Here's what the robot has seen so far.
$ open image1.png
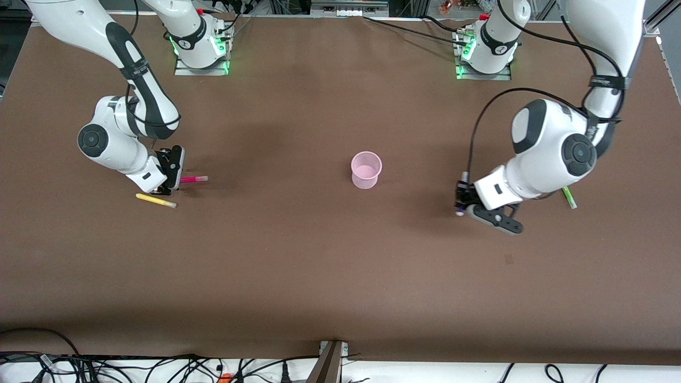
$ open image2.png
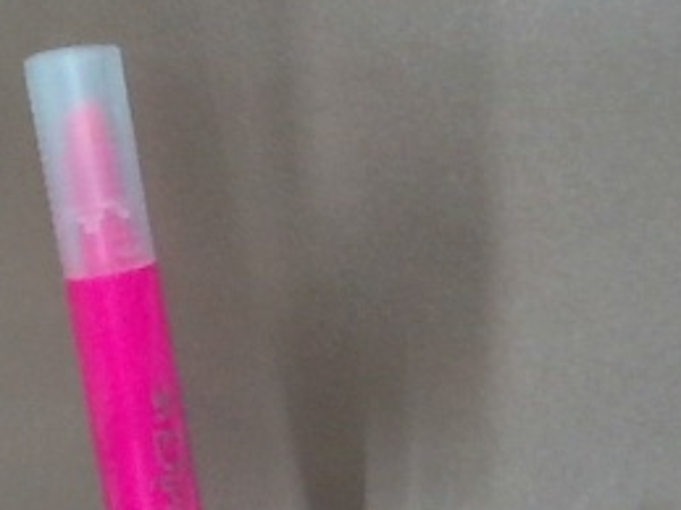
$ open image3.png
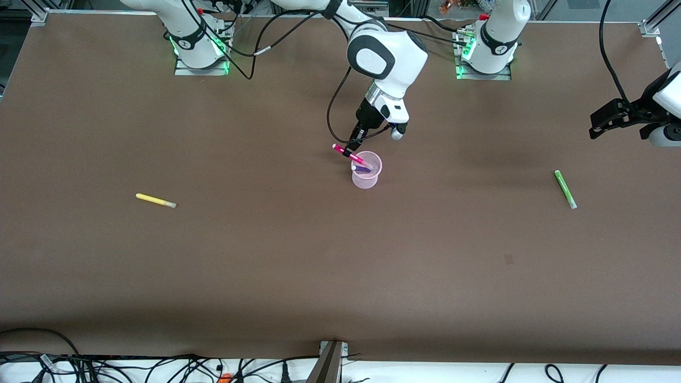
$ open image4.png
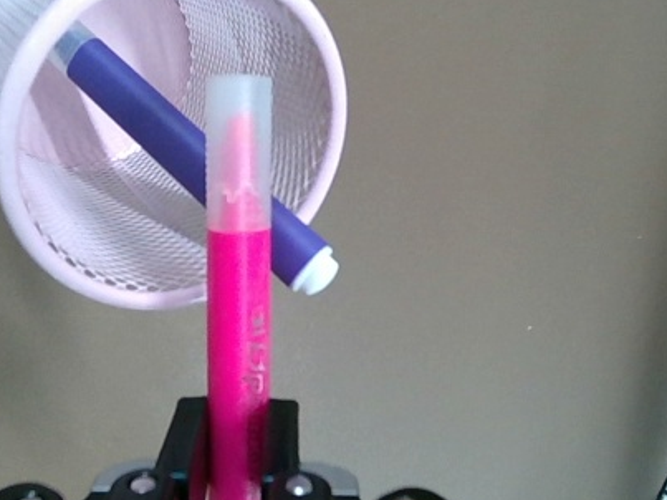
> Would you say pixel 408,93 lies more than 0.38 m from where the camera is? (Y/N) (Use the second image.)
N
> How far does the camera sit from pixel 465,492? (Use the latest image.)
It's about 0.560 m away.
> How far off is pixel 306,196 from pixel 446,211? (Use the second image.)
Estimated: 0.022 m.
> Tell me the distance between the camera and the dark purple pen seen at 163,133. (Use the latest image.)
The dark purple pen seen at 163,133 sits about 0.172 m away.
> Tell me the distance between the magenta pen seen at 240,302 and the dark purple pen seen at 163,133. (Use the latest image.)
Best guess: 0.060 m.
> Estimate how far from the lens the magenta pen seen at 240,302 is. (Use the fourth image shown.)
It's roughly 0.141 m from the lens.
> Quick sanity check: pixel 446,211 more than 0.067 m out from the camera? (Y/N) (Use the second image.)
Y
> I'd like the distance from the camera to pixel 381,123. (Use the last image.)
0.319 m, roughly.
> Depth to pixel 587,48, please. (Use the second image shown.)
About 0.160 m from the camera.
